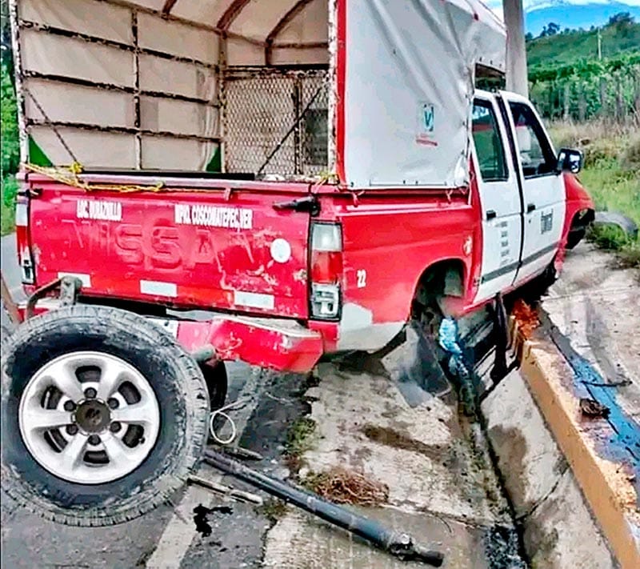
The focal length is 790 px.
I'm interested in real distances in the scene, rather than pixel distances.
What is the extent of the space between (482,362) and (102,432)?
367cm

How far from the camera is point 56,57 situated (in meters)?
5.07

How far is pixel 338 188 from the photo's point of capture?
3.53 metres

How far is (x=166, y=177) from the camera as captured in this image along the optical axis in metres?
4.17

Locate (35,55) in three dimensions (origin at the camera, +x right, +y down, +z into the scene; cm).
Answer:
(-174, -140, 482)

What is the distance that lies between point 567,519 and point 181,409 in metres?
1.86

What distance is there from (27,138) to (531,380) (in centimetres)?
335

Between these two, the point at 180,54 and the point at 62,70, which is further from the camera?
the point at 180,54

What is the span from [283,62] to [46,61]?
133 inches

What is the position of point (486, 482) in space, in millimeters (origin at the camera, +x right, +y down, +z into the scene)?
(951, 1127, 4488)

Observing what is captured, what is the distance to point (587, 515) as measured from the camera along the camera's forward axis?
345cm

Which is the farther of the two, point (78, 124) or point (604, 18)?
point (78, 124)

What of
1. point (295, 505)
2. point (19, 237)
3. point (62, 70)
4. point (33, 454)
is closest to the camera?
point (33, 454)

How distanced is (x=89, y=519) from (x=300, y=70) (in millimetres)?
5835

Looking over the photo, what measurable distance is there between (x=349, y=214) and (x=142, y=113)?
3.40 metres

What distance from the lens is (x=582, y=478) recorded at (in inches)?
141

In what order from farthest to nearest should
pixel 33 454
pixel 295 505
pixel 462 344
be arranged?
pixel 462 344 > pixel 295 505 > pixel 33 454

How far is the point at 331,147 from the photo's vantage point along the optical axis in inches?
140

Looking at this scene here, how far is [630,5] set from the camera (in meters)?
4.07

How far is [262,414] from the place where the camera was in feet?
16.6

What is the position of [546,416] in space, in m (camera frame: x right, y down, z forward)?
(1.26, 0.73, 4.38)

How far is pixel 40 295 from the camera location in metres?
3.32

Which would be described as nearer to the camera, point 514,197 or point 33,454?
point 33,454
